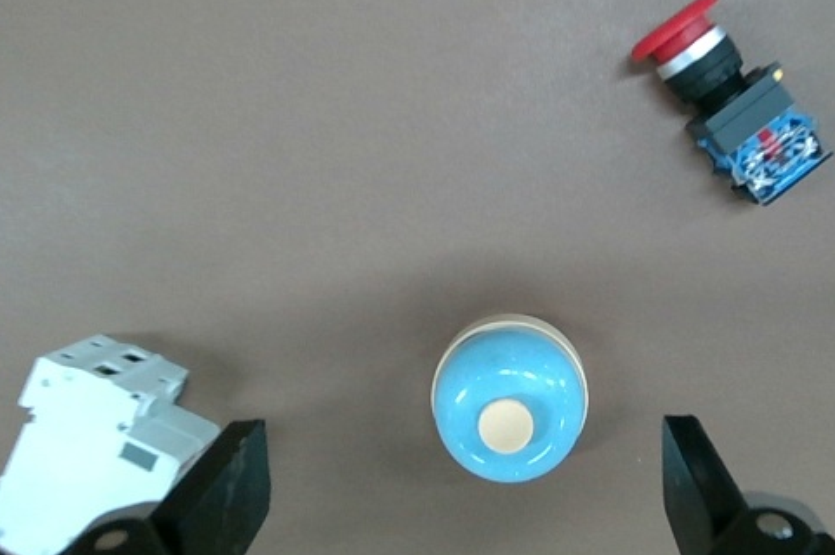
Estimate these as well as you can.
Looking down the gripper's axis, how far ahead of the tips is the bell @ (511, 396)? about 7.9 centimetres
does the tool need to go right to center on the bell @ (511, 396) yes
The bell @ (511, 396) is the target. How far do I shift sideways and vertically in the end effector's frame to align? right: 1.2 centimetres, down: 2.6 centimetres
